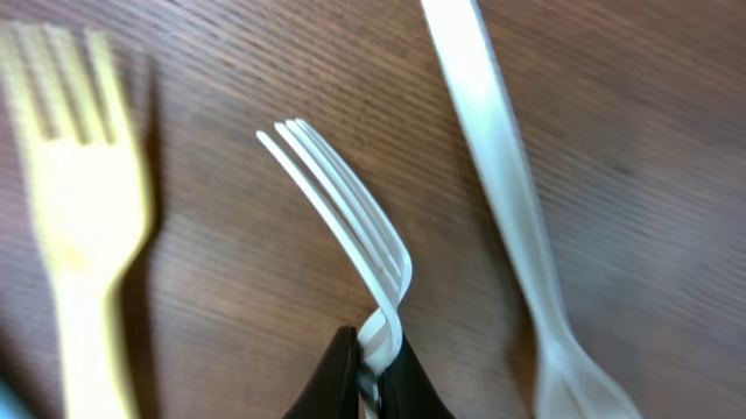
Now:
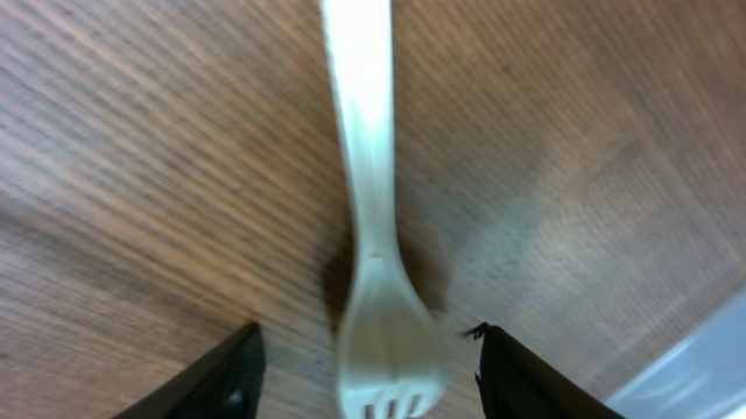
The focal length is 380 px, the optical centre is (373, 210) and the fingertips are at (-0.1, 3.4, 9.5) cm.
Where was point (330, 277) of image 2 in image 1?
[514, 360]
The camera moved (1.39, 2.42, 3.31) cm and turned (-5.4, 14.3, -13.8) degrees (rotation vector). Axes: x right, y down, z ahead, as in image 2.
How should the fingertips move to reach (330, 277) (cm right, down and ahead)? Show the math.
Match in image 1: (514, 360)
Lens distortion: small
With the camera's turn undone = (514, 360) rotated by (5.4, -14.3, 13.8) degrees = (379, 330)
Disparity in y = 330 - 277 = 53 px
Pixels from centre = 330 - 210 = 120 px
Depth = (focal length · move down - pixels from centre · move ahead) / disparity = (380 · 2.42 - 120 · 3.31) / 53 = (919.6 - 397.2) / 53 = 522.4 / 53 = 9.9 cm
Right of the camera = (x - centre x) · depth / focal length = (330 - 373) · 9.9 / 380 = -1.1 cm
Down from the camera = (y - centre y) · depth / focal length = (277 - 210) · 9.9 / 380 = 1.7 cm
From the fingertips = (right, down, depth) - fingertips = (-1.1, 1.7, 9.9) - (-0.1, 3.4, 9.5) = (-1.0, -1.7, 0.4) cm
Between the fingers? maybe
